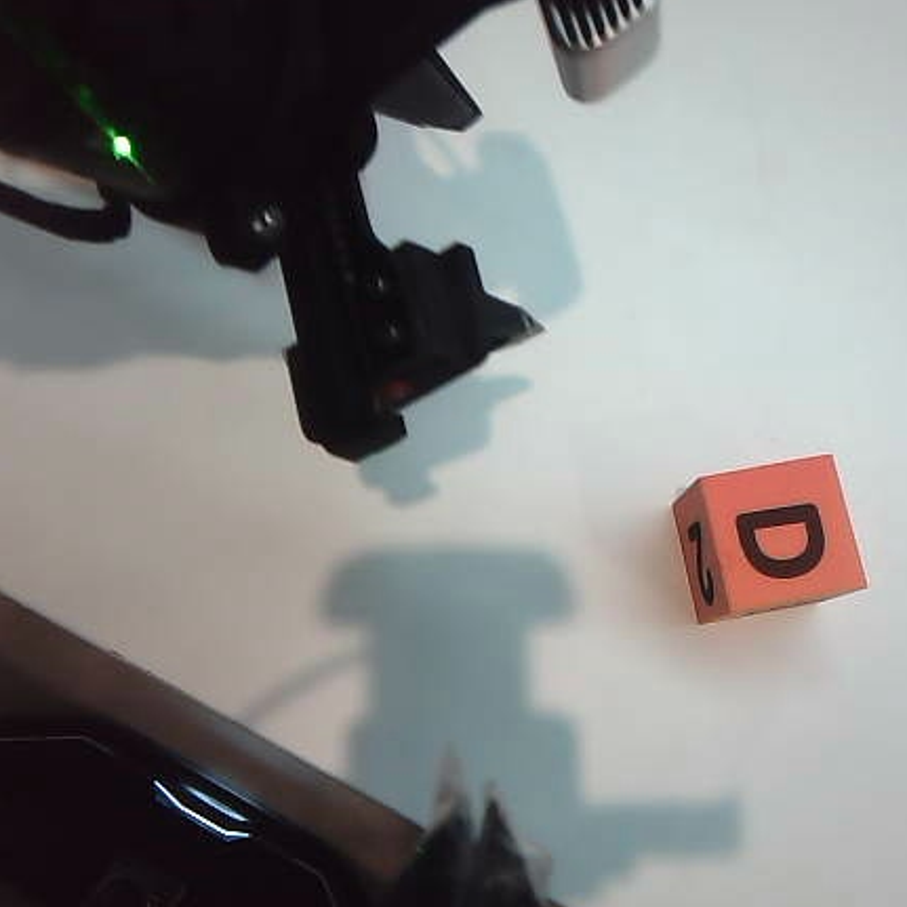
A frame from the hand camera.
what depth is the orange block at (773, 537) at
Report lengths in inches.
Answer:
around 13.5 in
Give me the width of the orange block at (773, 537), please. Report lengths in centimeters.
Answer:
around 6.7 cm
